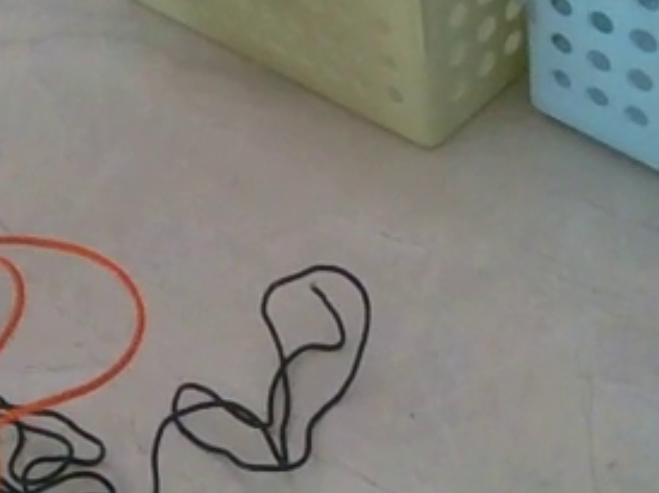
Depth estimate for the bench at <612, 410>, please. 26.8 centimeters
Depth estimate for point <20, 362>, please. 30.7 centimeters
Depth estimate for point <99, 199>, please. 35.2 centimeters
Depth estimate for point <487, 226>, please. 31.6 centimeters
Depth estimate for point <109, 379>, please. 29.7 centimeters
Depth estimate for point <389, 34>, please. 30.4 centimeters
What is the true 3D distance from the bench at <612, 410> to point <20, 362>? 18.5 centimeters
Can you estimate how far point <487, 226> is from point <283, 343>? 7.8 centimeters
